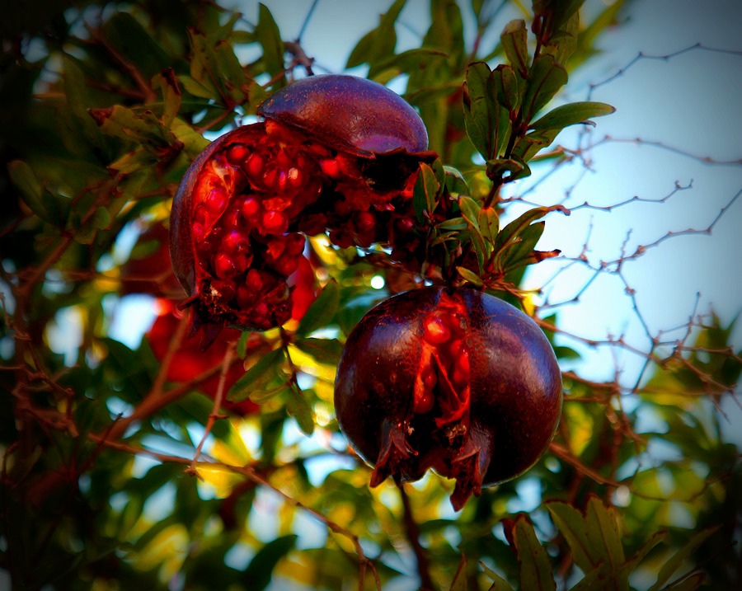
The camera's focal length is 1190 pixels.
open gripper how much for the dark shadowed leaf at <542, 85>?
11 millimetres.

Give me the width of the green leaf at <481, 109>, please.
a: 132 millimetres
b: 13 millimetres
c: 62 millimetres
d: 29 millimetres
b

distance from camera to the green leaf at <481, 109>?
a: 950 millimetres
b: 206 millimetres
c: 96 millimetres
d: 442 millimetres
d

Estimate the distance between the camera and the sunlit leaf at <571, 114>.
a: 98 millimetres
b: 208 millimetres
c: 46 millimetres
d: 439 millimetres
d

